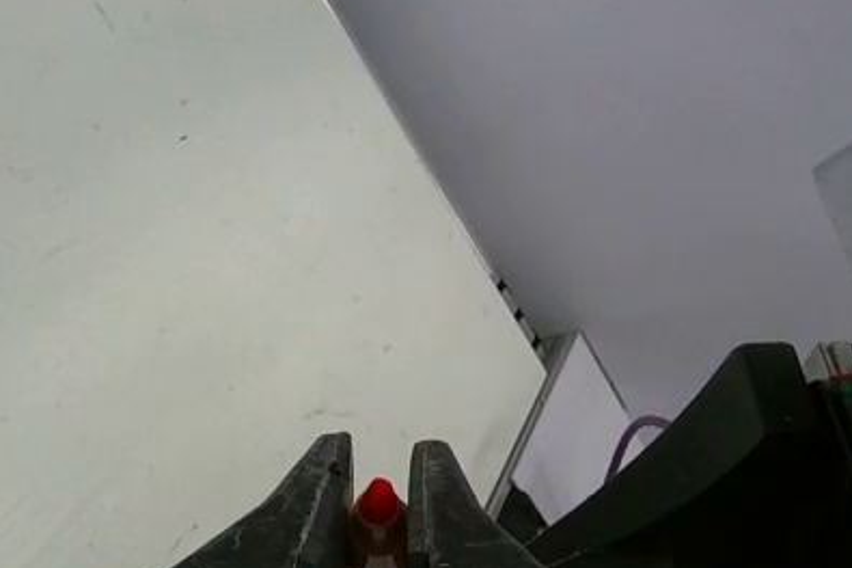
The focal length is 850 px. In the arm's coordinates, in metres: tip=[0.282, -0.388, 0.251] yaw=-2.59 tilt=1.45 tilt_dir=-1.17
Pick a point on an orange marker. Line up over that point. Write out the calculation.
Orange marker: at (380, 517)
Spot straight below the gripper: (384, 459)
Offset right in the picture ~ -0.012 m
Offset up in the picture ~ -0.016 m
Picture right, in the arm's axes = (cos(yaw), sin(yaw)) = (cos(-2.59), sin(-2.59)) = (-0.852, -0.524)
Picture up, in the arm's axes = (-sin(yaw), cos(yaw)) = (0.524, -0.852)
Move = offset right * picture right + offset up * picture up = -0.012 * (-0.852, -0.524) + (-0.016) * (0.524, -0.852) = (0.002, 0.020) m
Goal = tip + move = (0.282, -0.388) + (0.002, 0.020) = (0.284, -0.368) m
Distance to move = sqrt(0.002**2 + 0.020**2) = 0.02010 m
Lined up already (within 0.02 m)? 0.02010 >= 0.02, so no
